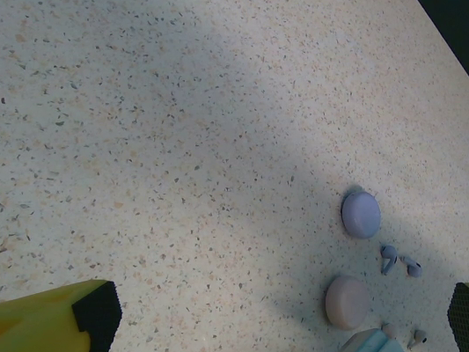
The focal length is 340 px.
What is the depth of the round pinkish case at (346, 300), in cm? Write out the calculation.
Physical span ~ 4.9 cm
Endpoints: (346, 275), (346, 330)
Span in the image = 330 - 275 = 55 px
Depth = focal length * physical span / span in the image = 340 * 4.9 / 55 = 30.3 cm
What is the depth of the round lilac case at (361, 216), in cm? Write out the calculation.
Physical span ~ 4.8 cm
Endpoints: (361, 191), (361, 238)
Span in the image = 238 - 191 = 47 px
Depth = focal length * physical span / span in the image = 340 * 4.8 / 47 = 34.7 cm
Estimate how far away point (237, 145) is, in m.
0.28
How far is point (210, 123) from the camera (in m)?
0.27
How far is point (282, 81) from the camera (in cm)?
32.7
